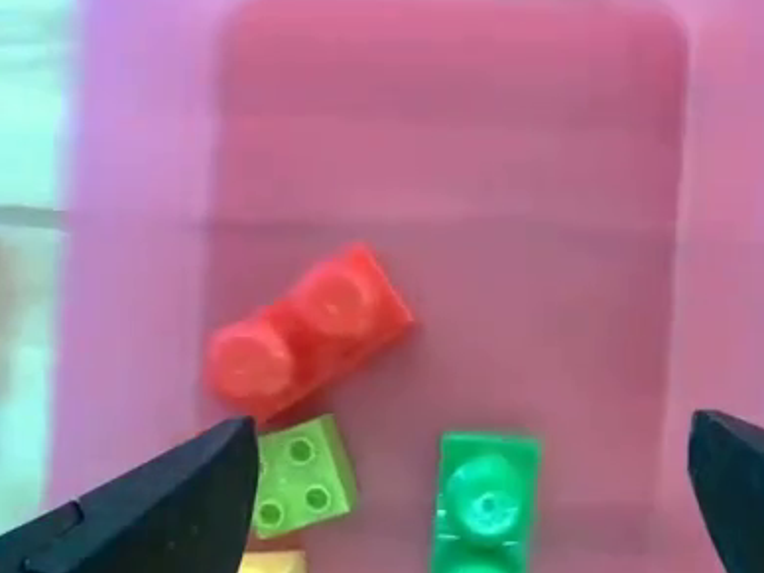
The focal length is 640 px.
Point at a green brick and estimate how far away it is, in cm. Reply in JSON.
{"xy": [306, 489], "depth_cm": 20.7}
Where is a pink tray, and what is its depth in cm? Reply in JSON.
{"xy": [552, 144], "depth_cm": 22.5}
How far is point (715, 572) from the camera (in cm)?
22.2
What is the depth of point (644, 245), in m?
0.223
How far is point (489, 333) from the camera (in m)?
0.227
